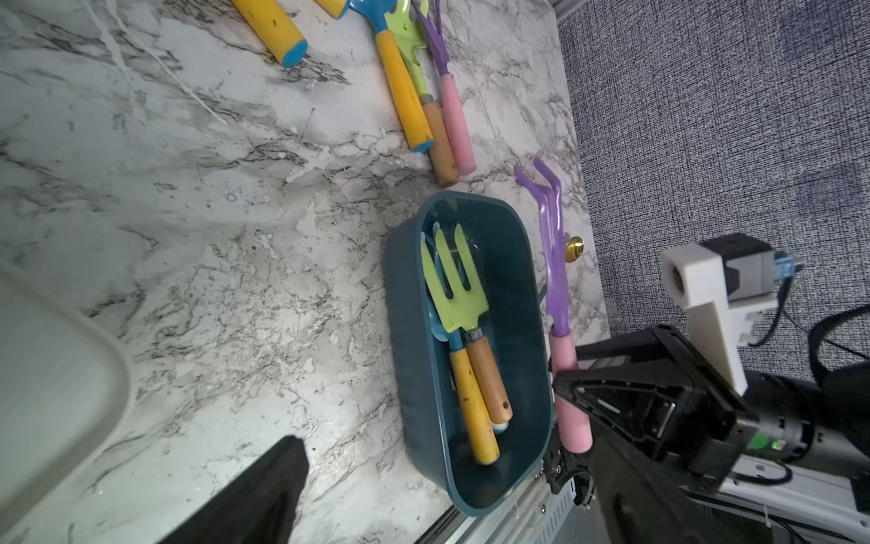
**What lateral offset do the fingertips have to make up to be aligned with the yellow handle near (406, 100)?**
3.6 cm to the left.

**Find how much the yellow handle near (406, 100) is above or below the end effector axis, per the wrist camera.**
9.8 cm up.

